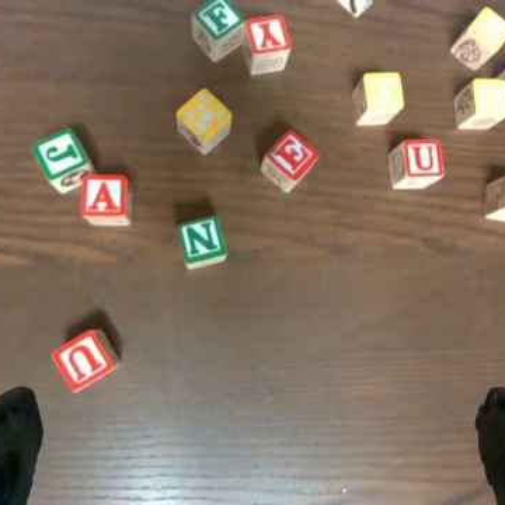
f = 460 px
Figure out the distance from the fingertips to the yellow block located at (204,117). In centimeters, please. 27.3
